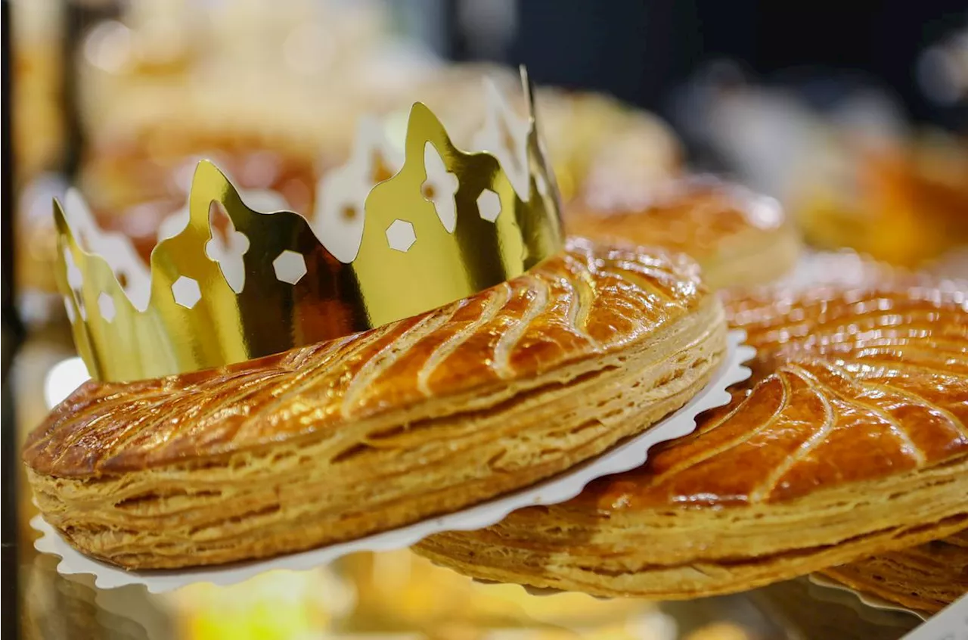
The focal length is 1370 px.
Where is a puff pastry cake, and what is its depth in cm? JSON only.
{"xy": [381, 418], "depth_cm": 44.4}
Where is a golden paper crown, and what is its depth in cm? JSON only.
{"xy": [314, 256], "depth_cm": 48.3}
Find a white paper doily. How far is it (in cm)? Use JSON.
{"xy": [432, 525], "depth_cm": 45.6}
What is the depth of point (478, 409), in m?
0.451
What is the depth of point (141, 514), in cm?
46.0
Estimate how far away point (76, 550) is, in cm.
49.2
